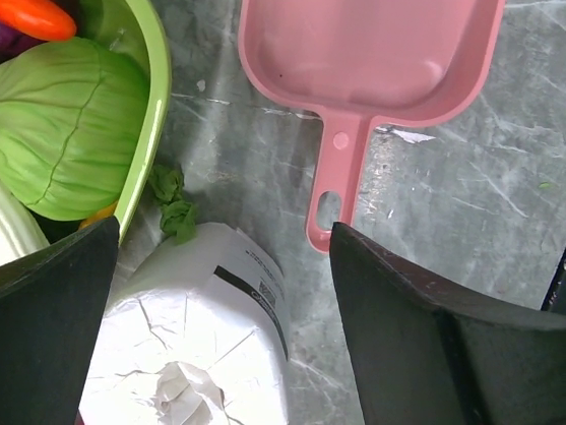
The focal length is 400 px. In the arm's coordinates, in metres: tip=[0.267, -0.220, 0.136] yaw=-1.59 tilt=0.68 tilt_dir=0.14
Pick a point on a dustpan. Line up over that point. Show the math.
Dustpan: pixel (378, 28)
Where the gripper would land: (257, 171)
Offset right in the picture ≈ 0.072 m
Offset up in the picture ≈ 0.091 m
Picture right, in the arm's axes = (cos(yaw), sin(yaw)) = (cos(-1.59), sin(-1.59)) = (-0.019, -1.000)
Picture up, in the arm's axes = (-sin(yaw), cos(yaw)) = (1.000, -0.019)
Move = offset right × picture right + offset up × picture up = 0.072 × (-0.019, -1.000) + 0.091 × (1.000, -0.019) = (0.090, -0.074) m
New position = tip + move = (0.267, -0.220) + (0.090, -0.074) = (0.357, -0.294) m
Distance to move = √(0.090² + (-0.074)²) = 0.117 m
Already lined up (within 0.02 m)? 0.117 ≥ 0.02, so no
